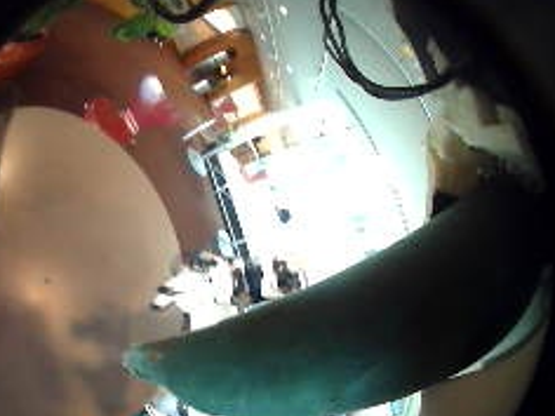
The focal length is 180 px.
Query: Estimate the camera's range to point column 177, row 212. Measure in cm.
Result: 191.2 centimetres
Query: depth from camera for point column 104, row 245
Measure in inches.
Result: 12.1 inches
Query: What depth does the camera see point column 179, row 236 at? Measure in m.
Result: 1.767 metres
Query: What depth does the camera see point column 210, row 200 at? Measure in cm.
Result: 303.8 centimetres
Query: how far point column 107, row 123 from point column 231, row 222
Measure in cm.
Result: 261.6 centimetres
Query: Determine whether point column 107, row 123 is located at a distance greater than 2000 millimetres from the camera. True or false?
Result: False
